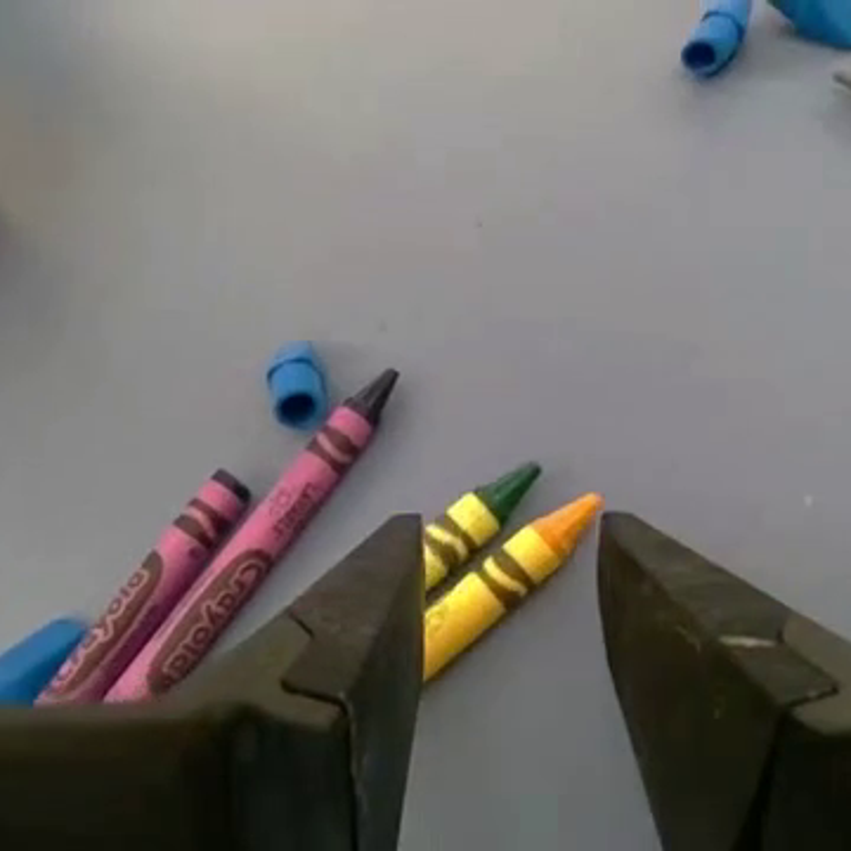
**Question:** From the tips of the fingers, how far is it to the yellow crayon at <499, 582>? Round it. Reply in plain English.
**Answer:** Measured at the fingertips, my distance to the yellow crayon at <499, 582> is 2 centimeters.

